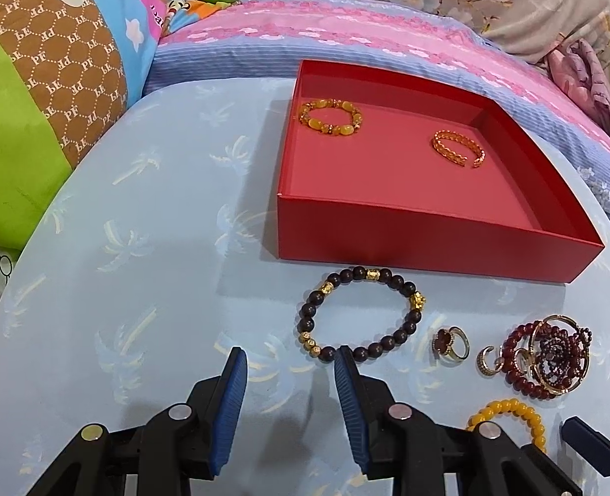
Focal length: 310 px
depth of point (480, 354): 148 millimetres
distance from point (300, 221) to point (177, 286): 80 millimetres
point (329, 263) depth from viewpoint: 180 millimetres
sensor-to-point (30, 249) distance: 170 millimetres
